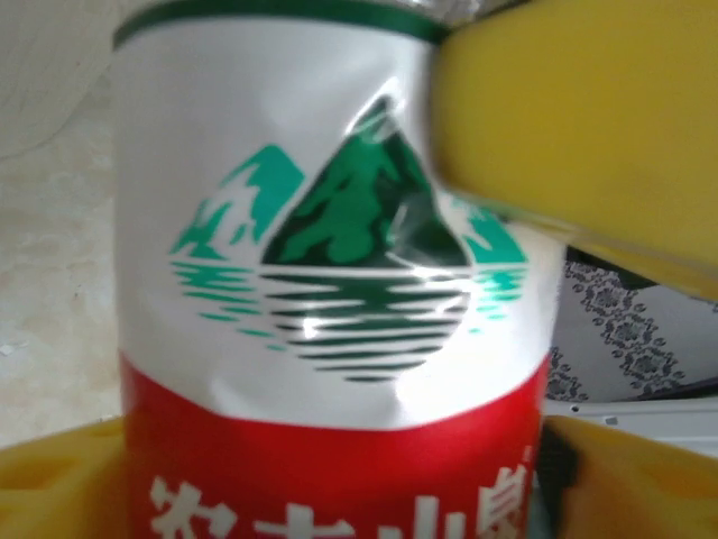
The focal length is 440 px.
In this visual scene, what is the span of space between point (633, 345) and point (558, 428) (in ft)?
2.100

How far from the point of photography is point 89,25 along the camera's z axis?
221mm

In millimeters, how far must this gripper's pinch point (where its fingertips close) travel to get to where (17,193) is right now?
317

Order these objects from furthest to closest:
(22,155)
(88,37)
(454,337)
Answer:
(22,155) > (88,37) > (454,337)

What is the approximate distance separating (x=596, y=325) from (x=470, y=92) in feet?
2.231

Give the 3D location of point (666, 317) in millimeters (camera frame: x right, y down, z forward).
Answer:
(420, 59, 581)

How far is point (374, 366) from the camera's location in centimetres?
6.0

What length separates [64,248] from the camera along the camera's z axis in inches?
11.98

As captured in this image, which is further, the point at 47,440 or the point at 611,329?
the point at 611,329

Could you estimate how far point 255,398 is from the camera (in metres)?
0.057

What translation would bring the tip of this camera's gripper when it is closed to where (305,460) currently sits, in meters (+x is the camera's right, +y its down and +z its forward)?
(-0.007, -0.009, -0.035)

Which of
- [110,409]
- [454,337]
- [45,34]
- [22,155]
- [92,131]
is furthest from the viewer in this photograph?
[92,131]

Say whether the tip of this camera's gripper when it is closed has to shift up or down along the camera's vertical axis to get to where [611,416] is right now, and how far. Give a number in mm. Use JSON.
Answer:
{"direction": "down", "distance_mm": 81}

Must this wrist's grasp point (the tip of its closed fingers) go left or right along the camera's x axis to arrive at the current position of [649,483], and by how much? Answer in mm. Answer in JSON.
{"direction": "right", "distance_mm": 46}

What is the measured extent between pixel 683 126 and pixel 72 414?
322 mm

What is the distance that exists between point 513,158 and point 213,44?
0.119 ft

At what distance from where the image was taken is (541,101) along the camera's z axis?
4.1 cm

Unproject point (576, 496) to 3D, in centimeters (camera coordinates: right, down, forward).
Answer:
(4.0, 4.0, 7.8)

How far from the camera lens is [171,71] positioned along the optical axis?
0.054 metres

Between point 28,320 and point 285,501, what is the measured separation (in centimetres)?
28.7

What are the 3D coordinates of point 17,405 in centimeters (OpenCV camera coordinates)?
(-19.2, 7.6, 25.1)

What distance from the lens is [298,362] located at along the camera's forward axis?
0.056m

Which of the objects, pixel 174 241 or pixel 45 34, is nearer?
pixel 174 241

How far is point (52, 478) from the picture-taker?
0.227ft

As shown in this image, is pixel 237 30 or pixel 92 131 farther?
pixel 92 131

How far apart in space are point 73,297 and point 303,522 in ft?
0.983

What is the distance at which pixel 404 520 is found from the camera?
65 mm
